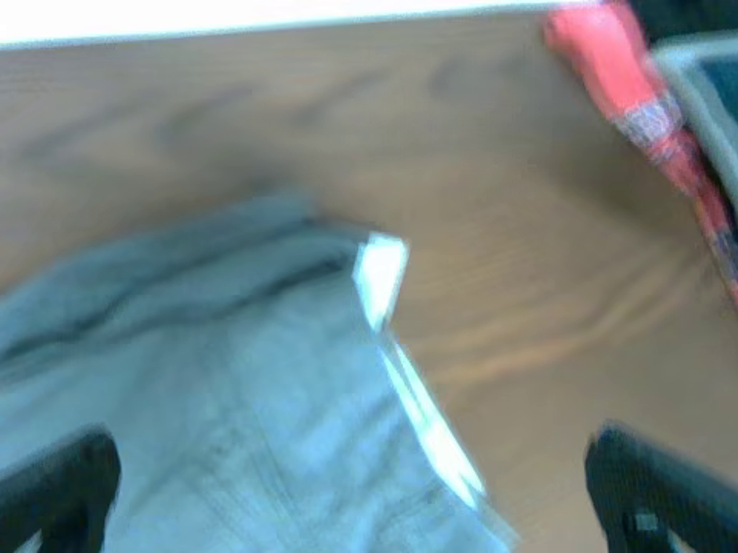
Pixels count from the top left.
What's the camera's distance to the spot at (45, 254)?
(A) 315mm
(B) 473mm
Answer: A
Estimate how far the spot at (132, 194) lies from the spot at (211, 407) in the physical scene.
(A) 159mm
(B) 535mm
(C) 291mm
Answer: A
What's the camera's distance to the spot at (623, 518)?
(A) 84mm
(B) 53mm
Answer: A
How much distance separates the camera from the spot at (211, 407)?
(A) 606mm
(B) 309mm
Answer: B
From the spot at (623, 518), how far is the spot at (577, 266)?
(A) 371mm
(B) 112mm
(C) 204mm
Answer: A
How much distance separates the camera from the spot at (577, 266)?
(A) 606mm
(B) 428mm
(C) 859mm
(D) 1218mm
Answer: B
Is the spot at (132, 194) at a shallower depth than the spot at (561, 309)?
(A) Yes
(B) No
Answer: A
